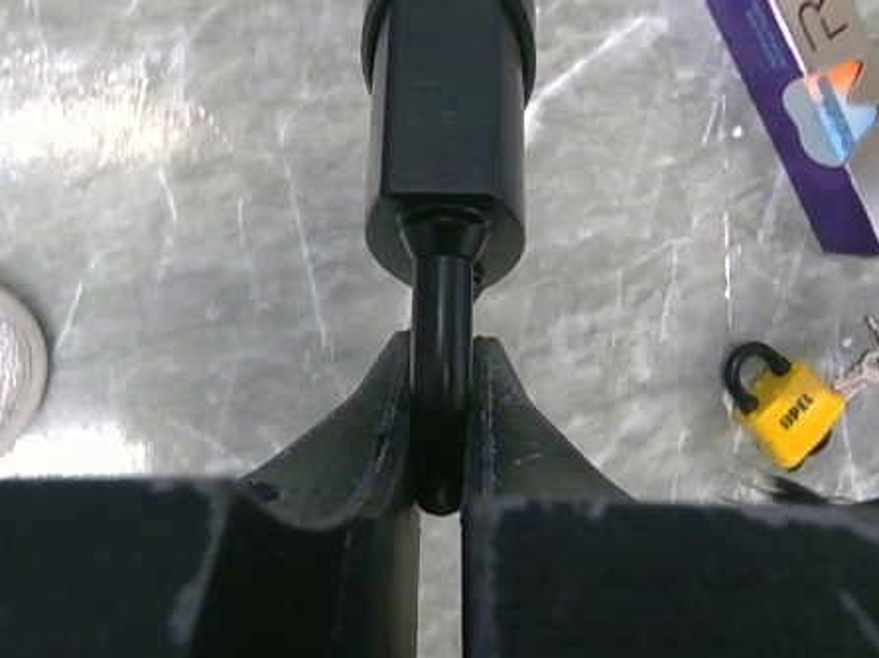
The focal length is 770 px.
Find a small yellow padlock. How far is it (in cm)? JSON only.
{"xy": [789, 408], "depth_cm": 39.3}
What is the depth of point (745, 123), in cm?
40.4
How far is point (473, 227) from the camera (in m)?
0.107
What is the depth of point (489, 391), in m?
0.110
